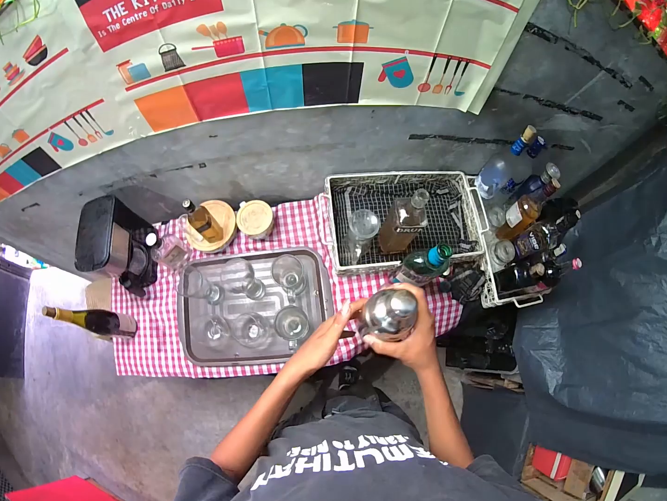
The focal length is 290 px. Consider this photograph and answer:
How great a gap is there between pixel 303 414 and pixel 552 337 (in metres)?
0.803

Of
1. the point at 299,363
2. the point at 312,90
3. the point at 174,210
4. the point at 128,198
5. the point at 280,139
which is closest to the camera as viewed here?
the point at 299,363

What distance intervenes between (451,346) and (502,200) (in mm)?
734

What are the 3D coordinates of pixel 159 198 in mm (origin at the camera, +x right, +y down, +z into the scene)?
(-506, -155, 722)

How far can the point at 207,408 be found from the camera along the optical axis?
1.238 meters

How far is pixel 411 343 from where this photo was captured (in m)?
0.380

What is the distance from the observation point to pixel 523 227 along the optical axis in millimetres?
713

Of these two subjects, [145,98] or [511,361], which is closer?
[145,98]

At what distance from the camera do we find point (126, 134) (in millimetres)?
461

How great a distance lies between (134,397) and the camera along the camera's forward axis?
1179 mm

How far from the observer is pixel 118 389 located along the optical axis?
1.272m

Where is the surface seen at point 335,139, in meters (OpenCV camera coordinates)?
(0.007, -0.254, 0.626)

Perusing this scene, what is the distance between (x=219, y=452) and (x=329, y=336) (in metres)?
0.257

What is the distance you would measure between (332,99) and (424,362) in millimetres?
487

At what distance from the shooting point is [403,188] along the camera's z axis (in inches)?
31.70

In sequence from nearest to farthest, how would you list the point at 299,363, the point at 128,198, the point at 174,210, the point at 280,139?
the point at 299,363, the point at 280,139, the point at 128,198, the point at 174,210

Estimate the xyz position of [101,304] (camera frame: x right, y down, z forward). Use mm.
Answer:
(-1101, 248, 1016)

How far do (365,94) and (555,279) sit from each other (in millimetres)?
623

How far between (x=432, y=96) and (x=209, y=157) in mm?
519

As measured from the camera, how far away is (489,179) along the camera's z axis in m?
0.694

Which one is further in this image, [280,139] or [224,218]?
[224,218]

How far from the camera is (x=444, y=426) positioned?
13.92 inches
